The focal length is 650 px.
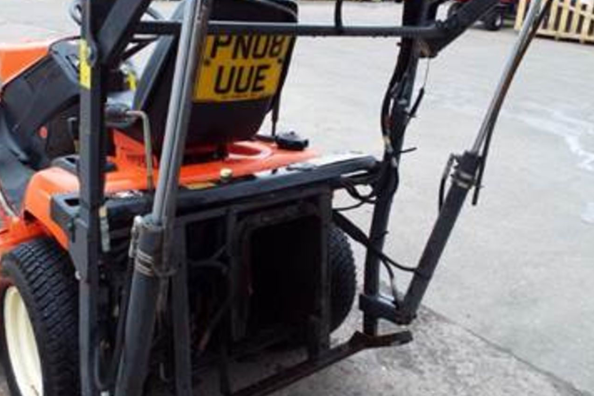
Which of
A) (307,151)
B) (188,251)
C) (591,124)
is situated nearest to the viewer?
(188,251)

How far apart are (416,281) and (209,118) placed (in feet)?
3.12

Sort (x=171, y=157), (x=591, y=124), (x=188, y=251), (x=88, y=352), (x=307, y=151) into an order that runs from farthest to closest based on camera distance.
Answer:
1. (x=591, y=124)
2. (x=307, y=151)
3. (x=188, y=251)
4. (x=88, y=352)
5. (x=171, y=157)

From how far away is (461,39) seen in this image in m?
14.6

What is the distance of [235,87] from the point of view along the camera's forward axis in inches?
81.5

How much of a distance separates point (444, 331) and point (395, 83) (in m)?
1.26

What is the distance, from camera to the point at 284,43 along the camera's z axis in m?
2.13

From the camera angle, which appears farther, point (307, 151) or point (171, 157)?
point (307, 151)

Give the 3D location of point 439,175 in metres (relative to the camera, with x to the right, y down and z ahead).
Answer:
(1.13, -0.18, 5.20)

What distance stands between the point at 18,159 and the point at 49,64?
1.72ft

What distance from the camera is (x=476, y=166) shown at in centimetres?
222

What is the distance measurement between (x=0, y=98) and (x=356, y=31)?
2212 millimetres

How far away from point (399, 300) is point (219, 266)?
76 cm

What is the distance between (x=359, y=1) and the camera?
26.3 metres

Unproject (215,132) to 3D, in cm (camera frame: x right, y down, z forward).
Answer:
(-28, -23, 222)

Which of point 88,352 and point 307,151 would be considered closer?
point 88,352

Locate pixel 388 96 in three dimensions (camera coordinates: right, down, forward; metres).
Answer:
(0.34, -0.38, 2.45)

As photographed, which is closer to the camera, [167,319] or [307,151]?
[167,319]

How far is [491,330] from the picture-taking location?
310 centimetres

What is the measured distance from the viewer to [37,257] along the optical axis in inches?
83.1

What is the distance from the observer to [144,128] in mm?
1754

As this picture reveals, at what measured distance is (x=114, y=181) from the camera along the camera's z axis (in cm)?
213

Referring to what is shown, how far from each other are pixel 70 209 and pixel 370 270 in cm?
122
